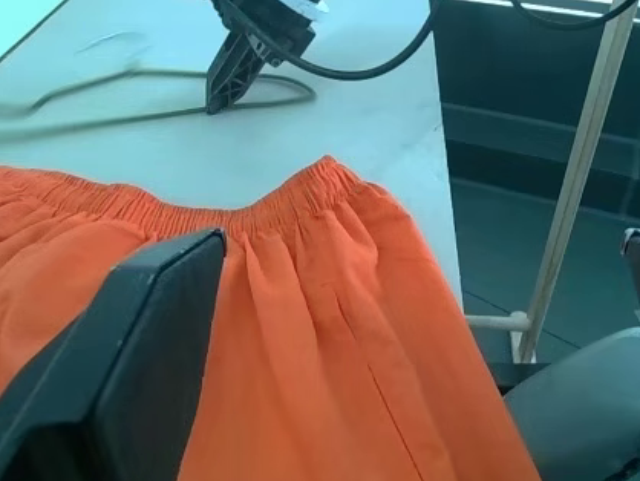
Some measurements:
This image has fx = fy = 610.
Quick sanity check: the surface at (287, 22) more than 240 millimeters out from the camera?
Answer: Yes
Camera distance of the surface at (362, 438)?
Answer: Relative to the camera, the surface at (362, 438) sits at a depth of 241 millimeters.
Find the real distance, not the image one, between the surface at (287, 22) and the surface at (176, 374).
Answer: Between the surface at (287, 22) and the surface at (176, 374), the distance is 390 millimeters.
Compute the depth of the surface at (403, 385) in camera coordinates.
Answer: The distance from the camera to the surface at (403, 385) is 260 millimeters.
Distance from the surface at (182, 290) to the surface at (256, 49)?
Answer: distance from the surface at (256, 49) to the surface at (182, 290) is roughly 383 millimeters
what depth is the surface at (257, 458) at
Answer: The surface at (257, 458) is at a depth of 236 millimeters.
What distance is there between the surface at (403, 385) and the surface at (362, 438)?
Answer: Going straight from the surface at (403, 385) to the surface at (362, 438) covers 32 millimeters.
